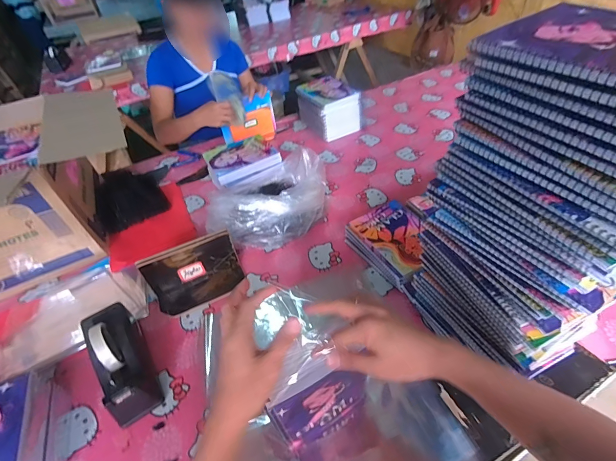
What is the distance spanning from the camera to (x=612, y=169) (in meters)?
0.26

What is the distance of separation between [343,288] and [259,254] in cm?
23.9

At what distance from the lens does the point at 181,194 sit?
105.3 centimetres

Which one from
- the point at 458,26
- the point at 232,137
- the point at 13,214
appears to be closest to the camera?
the point at 13,214

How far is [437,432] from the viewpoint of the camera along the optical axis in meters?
0.71

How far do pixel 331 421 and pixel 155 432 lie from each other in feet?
1.01

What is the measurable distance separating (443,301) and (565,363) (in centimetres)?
27.5

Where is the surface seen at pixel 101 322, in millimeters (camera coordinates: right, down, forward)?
(-386, 172, 609)

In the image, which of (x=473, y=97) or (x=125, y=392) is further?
(x=125, y=392)

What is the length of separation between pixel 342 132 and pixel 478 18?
1534 mm

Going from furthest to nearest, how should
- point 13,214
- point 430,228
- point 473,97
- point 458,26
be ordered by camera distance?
point 458,26 > point 13,214 > point 430,228 > point 473,97

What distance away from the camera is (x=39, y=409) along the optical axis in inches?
20.90

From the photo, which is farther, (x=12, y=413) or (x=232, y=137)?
(x=232, y=137)

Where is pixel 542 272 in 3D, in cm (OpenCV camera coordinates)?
(25.2, 4.5, 35.0)

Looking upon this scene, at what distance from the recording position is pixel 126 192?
3.144 ft

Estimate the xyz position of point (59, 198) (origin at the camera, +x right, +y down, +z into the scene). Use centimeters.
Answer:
(-55.6, -7.3, 72.8)

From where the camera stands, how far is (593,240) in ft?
0.91

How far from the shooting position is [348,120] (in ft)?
3.90

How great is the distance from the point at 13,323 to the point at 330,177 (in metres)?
0.91

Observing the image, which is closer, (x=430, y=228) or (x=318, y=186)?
(x=430, y=228)

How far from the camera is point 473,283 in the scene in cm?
45.9

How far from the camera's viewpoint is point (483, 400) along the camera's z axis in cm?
33.8

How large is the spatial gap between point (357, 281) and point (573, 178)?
51.5 cm
